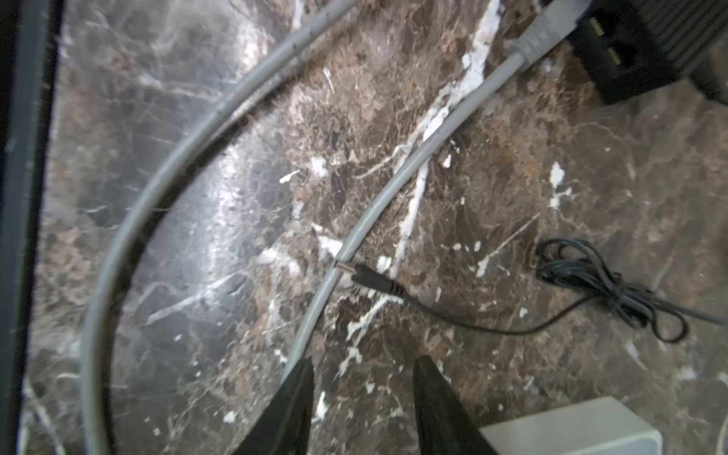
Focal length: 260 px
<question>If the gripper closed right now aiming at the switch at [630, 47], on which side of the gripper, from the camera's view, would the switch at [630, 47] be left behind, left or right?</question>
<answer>right</answer>
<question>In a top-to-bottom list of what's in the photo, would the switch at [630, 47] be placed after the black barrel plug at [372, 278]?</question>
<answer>no</answer>
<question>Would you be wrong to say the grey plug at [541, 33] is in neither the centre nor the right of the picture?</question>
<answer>yes</answer>
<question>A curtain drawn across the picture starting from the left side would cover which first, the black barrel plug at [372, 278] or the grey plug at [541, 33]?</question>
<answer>the black barrel plug</answer>
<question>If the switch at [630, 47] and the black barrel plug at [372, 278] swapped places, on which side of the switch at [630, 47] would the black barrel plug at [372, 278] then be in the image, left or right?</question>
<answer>right</answer>
